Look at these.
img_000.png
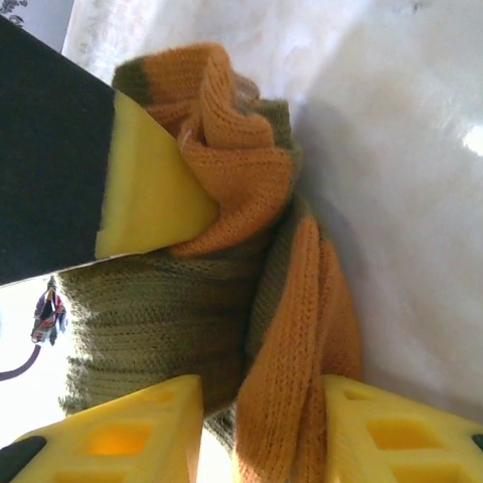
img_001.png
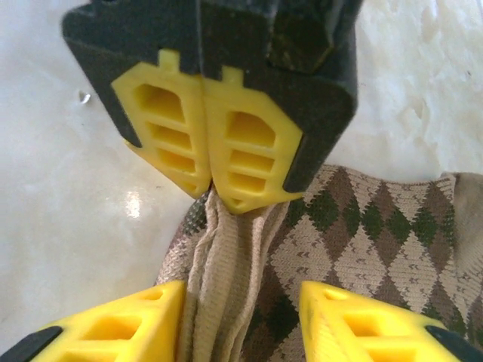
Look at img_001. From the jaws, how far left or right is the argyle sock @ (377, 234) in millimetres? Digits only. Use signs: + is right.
58
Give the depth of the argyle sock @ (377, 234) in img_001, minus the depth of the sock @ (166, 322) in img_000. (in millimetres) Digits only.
33
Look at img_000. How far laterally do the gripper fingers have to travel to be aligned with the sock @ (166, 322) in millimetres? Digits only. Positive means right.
-22
